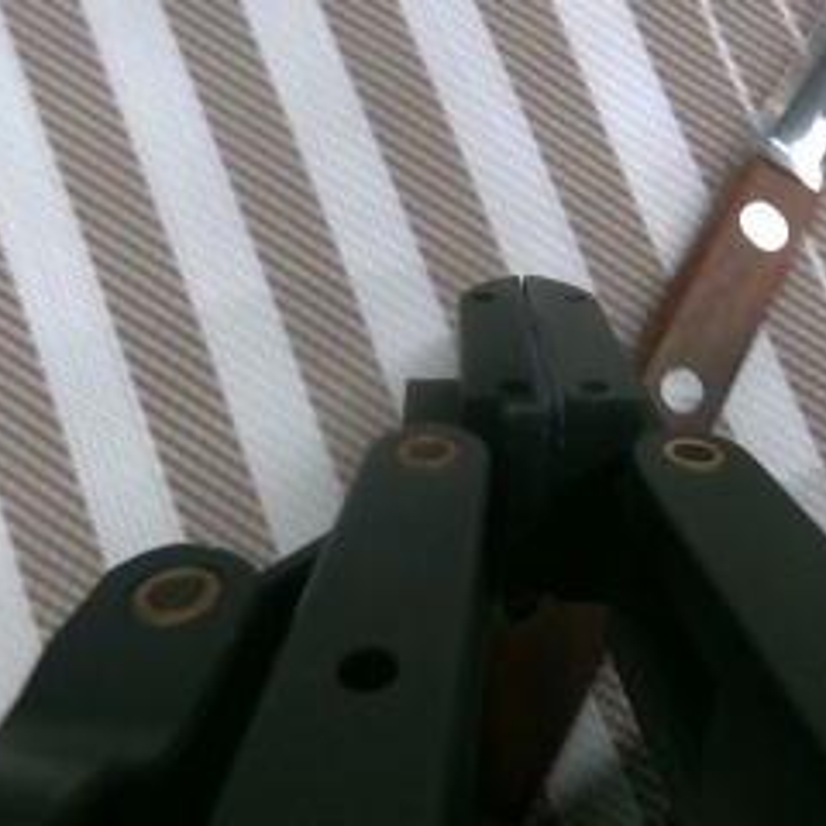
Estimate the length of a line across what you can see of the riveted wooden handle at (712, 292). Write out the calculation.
Physical span ~ 1.3 cm
Opposite edges: (679, 276), (762, 317)
Span in the image = sqrt((762 - 679)**2 + (317 - 276)**2) = 93 px
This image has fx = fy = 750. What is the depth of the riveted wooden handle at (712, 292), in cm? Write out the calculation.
Distance from the camera = focal length * physical span / span in the image = 750 * 1.3 / 93 = 10.5 cm
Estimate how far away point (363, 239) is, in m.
0.11
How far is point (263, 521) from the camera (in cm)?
10.1
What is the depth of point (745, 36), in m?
0.12
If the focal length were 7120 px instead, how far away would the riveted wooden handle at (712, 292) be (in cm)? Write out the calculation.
Distance from the camera = focal length * physical span / span in the image = 7120 * 1.3 / 93 = 99.5 cm
